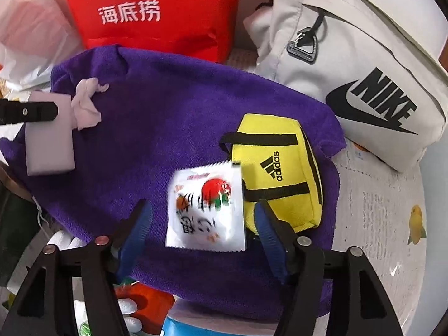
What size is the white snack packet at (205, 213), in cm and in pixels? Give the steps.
True size ≈ 6.1 cm
Opposite edges: (205, 165), (205, 250)
Apparent size = 250 - 165 = 85 px
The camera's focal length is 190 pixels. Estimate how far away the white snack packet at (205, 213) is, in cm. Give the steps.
Depth = focal length × true size / apparent size = 190 × 6.1 / 85 = 13.6 cm
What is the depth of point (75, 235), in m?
0.113
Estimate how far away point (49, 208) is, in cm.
11.8
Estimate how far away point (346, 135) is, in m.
0.186
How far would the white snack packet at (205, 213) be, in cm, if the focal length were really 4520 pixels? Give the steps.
Depth = focal length × true size / apparent size = 4520 × 6.1 / 85 = 324.4 cm
